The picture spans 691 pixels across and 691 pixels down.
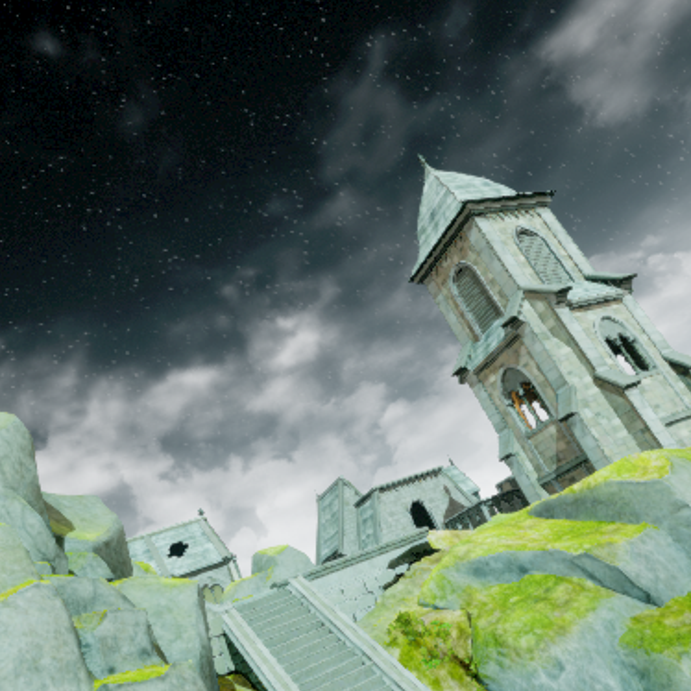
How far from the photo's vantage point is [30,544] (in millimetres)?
10776

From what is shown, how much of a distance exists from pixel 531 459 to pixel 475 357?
555cm

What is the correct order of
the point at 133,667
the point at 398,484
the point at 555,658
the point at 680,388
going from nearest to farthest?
the point at 133,667 → the point at 555,658 → the point at 680,388 → the point at 398,484

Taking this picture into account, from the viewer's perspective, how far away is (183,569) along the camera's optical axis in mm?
51087

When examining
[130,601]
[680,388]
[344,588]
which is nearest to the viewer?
[130,601]

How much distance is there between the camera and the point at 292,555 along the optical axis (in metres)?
28.0

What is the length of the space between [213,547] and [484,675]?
146 ft

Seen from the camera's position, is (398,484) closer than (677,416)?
No

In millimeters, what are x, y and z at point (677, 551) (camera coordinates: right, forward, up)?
(8754, 16948, -5674)

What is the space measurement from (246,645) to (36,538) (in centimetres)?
698

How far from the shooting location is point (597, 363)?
2626 cm

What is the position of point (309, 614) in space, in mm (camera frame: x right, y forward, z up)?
(-1088, 16697, -7974)

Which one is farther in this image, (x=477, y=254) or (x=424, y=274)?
(x=424, y=274)

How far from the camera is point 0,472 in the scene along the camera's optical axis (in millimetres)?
11428

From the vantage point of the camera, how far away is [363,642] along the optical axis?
1525 cm

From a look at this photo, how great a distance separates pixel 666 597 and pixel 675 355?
1480cm

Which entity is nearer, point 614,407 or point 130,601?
point 130,601

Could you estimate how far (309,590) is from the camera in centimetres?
1775

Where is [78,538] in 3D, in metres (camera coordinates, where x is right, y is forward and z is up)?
(-6.47, 13.12, -4.70)

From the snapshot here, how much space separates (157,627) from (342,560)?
9221mm

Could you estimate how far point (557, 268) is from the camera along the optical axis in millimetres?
30534

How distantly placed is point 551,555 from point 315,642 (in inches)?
279

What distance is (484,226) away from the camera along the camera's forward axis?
3037 cm
